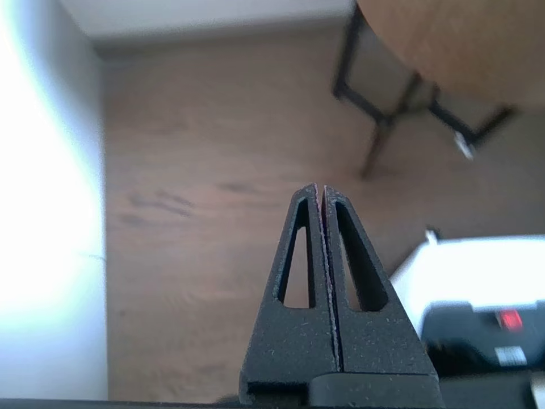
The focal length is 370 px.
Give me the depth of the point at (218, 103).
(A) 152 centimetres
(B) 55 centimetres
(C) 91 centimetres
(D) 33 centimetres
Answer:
C
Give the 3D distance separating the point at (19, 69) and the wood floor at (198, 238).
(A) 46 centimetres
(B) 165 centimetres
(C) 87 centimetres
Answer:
A
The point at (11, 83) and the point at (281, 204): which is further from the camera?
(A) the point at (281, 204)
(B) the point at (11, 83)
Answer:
A
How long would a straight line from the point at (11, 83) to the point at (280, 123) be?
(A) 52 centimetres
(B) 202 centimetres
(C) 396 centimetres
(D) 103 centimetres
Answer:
A
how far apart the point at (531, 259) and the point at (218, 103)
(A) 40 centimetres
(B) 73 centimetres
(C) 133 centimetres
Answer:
B
